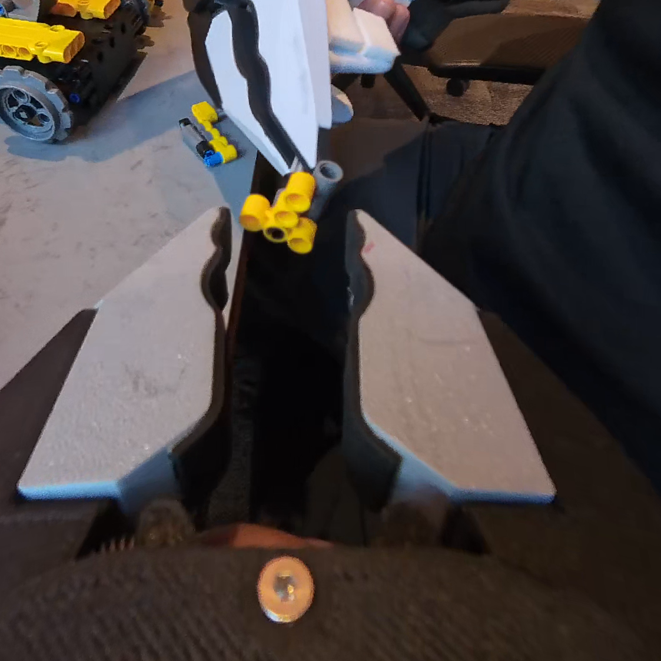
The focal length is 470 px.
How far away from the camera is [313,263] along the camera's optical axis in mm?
333

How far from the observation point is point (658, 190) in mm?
174

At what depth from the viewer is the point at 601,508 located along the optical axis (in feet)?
0.225

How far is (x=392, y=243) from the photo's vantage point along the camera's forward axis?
11.3cm

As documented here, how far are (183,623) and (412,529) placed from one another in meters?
0.028

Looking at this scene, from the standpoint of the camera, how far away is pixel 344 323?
32.3cm

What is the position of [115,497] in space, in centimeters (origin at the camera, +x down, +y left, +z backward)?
(2.1, 2.9, -6.4)

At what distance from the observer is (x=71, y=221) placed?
20.1 centimetres

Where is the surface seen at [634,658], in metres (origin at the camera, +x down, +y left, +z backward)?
(0.031, -0.030, -0.057)

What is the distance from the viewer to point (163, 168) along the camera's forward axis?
22.5 cm

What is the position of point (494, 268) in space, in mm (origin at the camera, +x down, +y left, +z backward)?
(-34, -77, -235)

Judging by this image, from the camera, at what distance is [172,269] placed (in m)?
0.101

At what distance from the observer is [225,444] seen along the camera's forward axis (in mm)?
81
